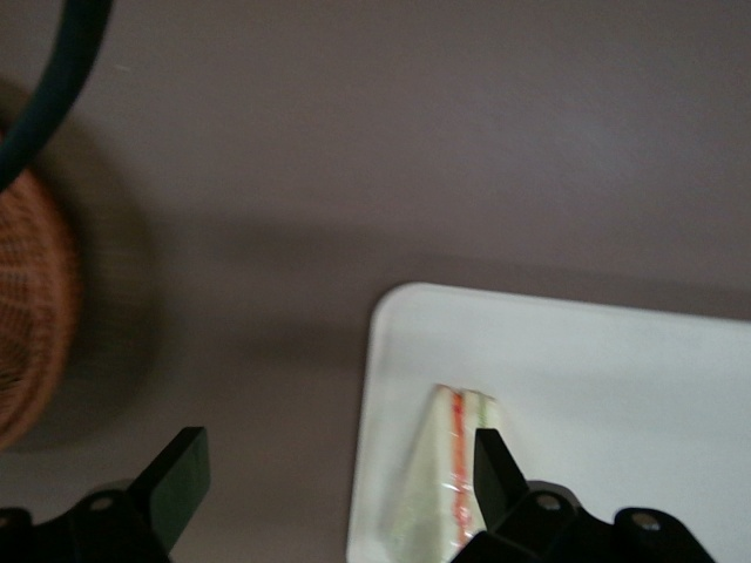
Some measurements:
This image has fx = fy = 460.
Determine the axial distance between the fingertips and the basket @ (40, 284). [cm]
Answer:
About 14.0 cm.
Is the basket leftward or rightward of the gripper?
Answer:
Left.
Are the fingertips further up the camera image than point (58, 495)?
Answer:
Yes.
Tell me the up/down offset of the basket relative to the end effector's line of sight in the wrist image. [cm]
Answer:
Up 3.2 cm.
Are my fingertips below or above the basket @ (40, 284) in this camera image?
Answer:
Below.
